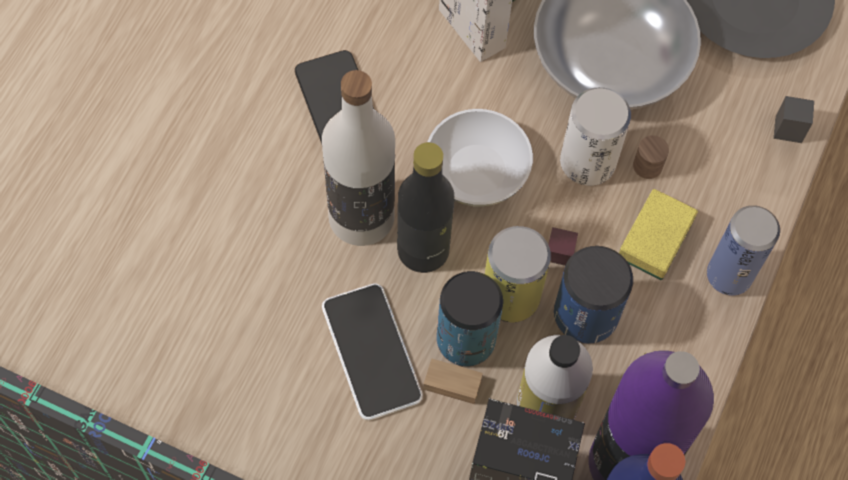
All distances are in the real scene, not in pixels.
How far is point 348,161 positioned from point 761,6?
623mm

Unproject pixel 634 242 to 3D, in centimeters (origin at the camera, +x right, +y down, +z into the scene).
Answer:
(23.7, 0.3, 164.8)

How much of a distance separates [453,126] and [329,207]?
187 millimetres

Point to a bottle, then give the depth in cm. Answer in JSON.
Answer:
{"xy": [359, 166], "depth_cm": 149.4}

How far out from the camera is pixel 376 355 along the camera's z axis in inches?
63.27

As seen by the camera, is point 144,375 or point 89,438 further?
point 144,375

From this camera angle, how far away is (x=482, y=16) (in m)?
1.686

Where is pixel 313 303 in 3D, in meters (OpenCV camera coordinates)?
(-0.124, 0.071, 1.639)

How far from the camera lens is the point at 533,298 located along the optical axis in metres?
1.581

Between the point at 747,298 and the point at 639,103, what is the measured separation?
0.263 meters

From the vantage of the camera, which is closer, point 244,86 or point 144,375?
point 144,375

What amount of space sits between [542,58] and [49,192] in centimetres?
59.2

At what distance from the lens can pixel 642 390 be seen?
1331mm

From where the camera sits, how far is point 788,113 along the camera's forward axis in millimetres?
1696

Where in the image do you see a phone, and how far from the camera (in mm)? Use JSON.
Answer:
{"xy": [372, 352], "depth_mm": 1608}

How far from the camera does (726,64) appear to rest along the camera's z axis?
1778 millimetres

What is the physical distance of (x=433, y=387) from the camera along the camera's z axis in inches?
62.36

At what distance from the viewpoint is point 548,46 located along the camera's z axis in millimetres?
1758
